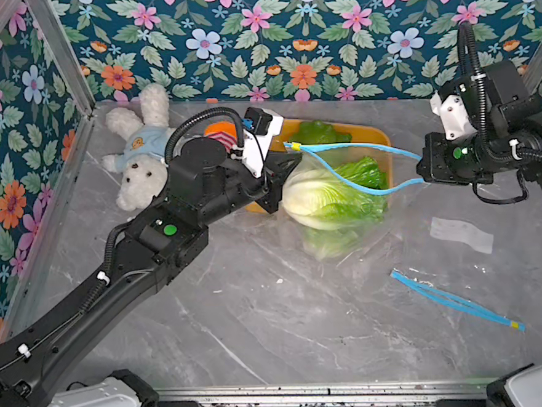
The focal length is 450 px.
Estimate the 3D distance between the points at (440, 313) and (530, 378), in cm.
27.0
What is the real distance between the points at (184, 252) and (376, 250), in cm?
53.7
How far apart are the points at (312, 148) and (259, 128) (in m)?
0.12
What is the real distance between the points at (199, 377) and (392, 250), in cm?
45.5
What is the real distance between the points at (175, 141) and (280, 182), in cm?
17.3
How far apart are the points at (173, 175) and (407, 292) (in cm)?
58.6
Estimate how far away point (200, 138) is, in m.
0.57
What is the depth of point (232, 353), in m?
0.83
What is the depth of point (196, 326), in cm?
86.1
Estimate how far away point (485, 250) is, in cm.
95.8
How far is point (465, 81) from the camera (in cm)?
53.4
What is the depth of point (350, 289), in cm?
90.3
